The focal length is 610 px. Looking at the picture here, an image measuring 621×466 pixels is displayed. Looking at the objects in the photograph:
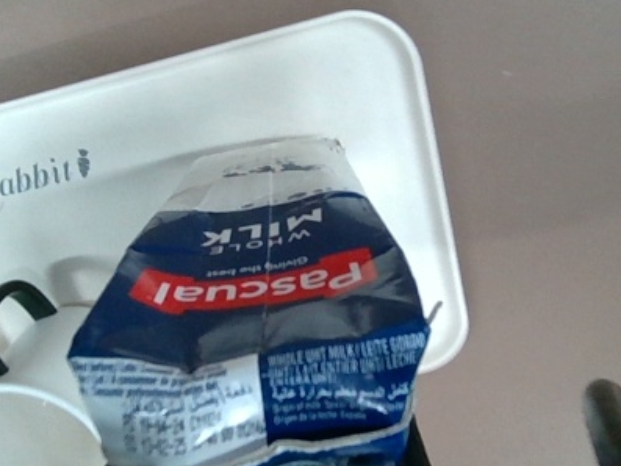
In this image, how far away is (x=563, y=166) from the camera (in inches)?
13.03

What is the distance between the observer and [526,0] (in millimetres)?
295

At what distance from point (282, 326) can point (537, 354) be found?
297 millimetres

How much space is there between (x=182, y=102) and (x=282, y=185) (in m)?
0.12

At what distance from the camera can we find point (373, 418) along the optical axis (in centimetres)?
13.2

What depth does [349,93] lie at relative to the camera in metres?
0.31

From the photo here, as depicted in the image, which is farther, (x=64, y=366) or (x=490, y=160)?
(x=490, y=160)

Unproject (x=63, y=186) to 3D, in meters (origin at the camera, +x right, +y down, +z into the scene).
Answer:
(-0.138, -0.026, 0.338)

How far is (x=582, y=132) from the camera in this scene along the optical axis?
32.2 cm

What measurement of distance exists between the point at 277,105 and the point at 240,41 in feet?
0.12

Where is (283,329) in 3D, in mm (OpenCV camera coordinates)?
(-6, 21, 136)

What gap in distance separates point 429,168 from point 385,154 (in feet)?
0.08

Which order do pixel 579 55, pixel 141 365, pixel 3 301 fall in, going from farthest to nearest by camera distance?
pixel 3 301
pixel 579 55
pixel 141 365

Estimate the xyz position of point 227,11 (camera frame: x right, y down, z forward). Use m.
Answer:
(-0.042, -0.113, 0.304)

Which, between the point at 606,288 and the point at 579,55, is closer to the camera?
the point at 579,55

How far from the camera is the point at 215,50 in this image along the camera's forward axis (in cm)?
30.6

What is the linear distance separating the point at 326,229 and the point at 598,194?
0.721 ft

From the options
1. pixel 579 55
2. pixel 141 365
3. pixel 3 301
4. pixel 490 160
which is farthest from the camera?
pixel 3 301

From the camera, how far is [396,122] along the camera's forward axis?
12.42 inches

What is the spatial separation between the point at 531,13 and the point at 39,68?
0.840 ft

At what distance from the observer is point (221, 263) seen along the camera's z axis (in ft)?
0.56

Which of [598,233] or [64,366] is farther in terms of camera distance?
[598,233]

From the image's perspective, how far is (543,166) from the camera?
13.06 inches
